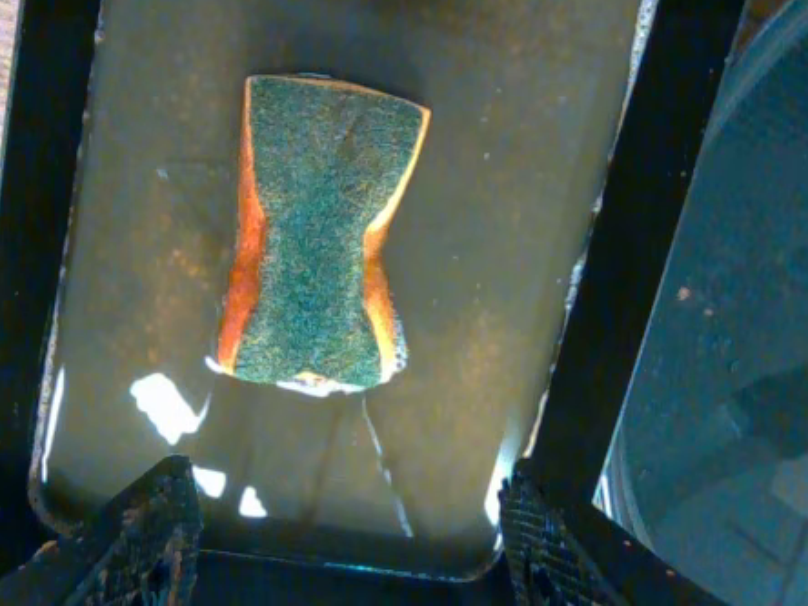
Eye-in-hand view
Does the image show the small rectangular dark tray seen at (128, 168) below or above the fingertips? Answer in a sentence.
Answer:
In the image, the small rectangular dark tray seen at (128, 168) is above the fingertips.
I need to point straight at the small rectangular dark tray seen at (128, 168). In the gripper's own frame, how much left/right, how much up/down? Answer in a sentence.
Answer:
Aligning the claw with the small rectangular dark tray seen at (128, 168) in the gripper's own frame takes 7.1 centimetres to the left and 2.1 centimetres up.
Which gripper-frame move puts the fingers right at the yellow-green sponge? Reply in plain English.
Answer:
Approximately 1.0 centimetres to the left, 0.9 centimetres up and 8.8 centimetres forward.
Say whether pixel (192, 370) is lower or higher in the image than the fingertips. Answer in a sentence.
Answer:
In the image, pixel (192, 370) appears higher than the fingertips.
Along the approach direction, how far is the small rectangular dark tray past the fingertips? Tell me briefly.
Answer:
11.3 centimetres more.
